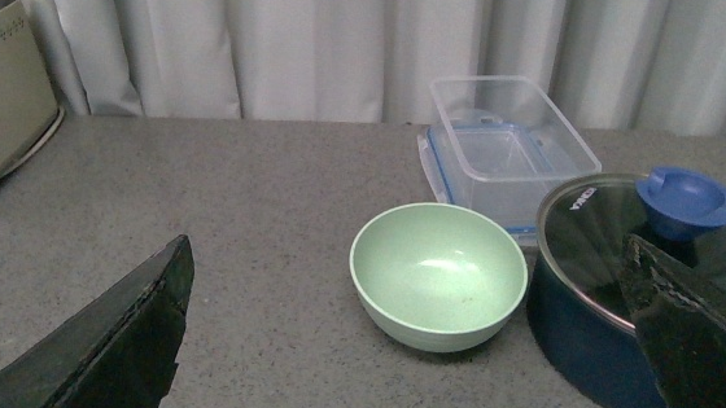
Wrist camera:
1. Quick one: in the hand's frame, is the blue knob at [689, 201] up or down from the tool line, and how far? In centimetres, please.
13.6 centimetres down.
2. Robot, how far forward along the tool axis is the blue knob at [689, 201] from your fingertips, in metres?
0.191 metres.
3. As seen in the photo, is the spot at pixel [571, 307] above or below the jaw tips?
Below.
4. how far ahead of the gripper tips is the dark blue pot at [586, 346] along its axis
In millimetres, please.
145 millimetres.
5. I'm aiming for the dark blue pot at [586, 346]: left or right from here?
Right.
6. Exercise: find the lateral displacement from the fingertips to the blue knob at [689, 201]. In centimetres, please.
21.0 centimetres right.
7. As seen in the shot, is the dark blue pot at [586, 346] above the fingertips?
No.
